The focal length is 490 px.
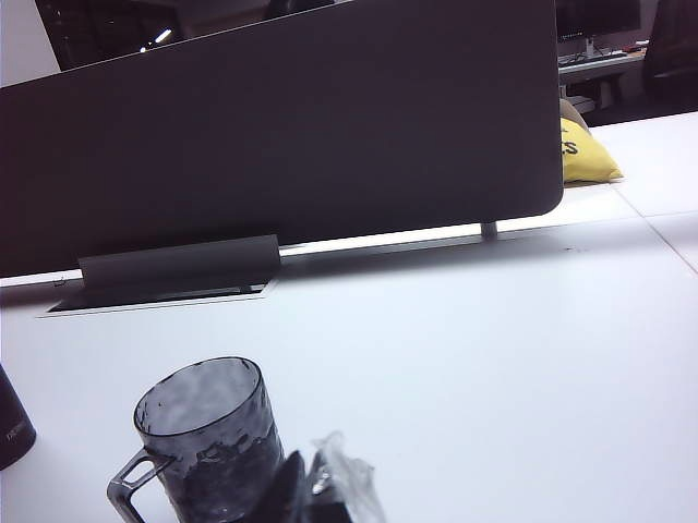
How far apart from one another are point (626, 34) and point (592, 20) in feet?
0.649

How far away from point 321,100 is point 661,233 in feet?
1.551

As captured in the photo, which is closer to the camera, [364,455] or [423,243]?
[364,455]

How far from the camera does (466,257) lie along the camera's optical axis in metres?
0.669

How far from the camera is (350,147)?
2.311 feet

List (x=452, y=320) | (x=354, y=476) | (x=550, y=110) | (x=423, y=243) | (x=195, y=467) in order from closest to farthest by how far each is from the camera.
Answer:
(x=195, y=467), (x=354, y=476), (x=452, y=320), (x=550, y=110), (x=423, y=243)

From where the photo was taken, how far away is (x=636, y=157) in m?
0.977

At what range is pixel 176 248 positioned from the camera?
79.2 cm

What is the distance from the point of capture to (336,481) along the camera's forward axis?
0.344m

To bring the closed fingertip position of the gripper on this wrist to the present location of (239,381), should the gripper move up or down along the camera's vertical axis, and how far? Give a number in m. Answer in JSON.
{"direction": "down", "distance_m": 0.047}

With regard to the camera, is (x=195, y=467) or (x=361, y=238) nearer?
(x=195, y=467)

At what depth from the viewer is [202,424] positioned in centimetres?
34.5

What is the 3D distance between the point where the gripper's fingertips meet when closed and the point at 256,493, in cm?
23.6

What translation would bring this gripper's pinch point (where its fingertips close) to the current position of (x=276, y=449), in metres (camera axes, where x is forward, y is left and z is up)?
(0.224, 0.042, -0.085)

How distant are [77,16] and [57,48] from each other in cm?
29.8

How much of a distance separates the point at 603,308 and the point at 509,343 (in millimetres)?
107

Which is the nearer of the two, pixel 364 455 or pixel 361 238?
pixel 364 455

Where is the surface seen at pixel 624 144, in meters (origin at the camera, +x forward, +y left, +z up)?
(1.104, -0.596, 0.256)

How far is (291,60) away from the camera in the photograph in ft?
2.207

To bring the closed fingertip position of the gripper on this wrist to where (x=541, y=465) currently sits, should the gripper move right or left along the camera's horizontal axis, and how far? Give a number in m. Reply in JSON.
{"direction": "right", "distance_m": 0.130}

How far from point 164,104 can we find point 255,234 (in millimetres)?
233

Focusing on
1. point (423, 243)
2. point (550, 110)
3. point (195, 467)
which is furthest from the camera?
point (423, 243)

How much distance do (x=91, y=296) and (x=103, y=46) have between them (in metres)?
3.666

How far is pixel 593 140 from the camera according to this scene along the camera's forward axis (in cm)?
90.0

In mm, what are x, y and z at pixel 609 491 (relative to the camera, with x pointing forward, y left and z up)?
(296, -151, -138)

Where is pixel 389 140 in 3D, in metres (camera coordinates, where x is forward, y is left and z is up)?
(0.689, -0.048, 0.167)

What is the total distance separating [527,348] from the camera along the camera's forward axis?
44.9 cm
